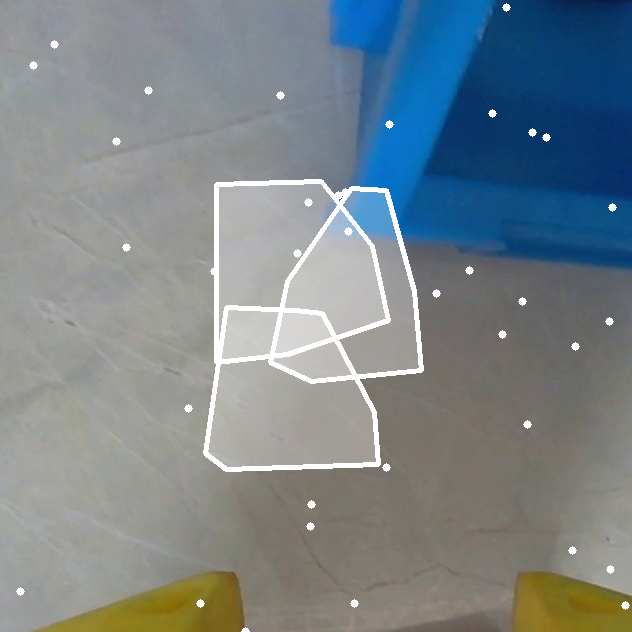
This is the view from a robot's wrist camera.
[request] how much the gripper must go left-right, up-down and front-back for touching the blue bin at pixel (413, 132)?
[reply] To touch the blue bin at pixel (413, 132), the robot must shift its gripper 0.007 meters right, 0.061 meters up and 0.060 meters forward.
